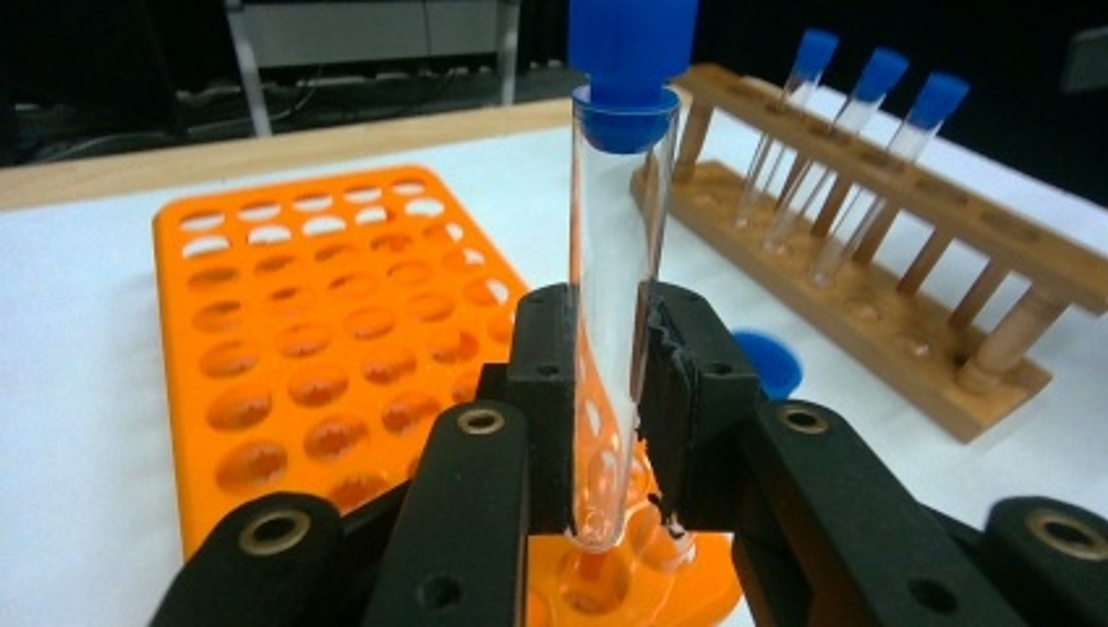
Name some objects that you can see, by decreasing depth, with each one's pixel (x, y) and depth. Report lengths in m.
blue cap: [816, 45]; 0.270 m
wooden test tube rack: [965, 380]; 0.256 m
blue cap: [884, 69]; 0.256 m
blue cap: [939, 95]; 0.236 m
orange plastic rack: [314, 333]; 0.196 m
blue cap: [777, 367]; 0.106 m
blue cap: [628, 50]; 0.067 m

